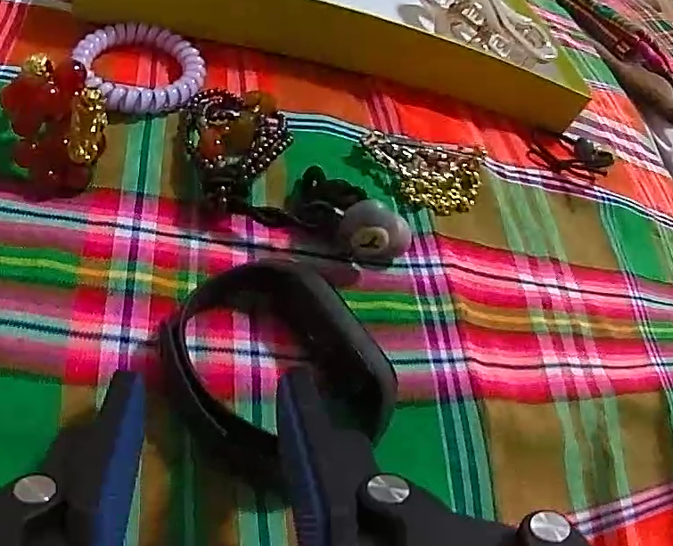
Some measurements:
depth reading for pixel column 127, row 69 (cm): 18.9
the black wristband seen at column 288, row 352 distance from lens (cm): 15.5
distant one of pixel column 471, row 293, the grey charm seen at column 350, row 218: pixel column 471, row 293
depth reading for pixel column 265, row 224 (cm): 17.5
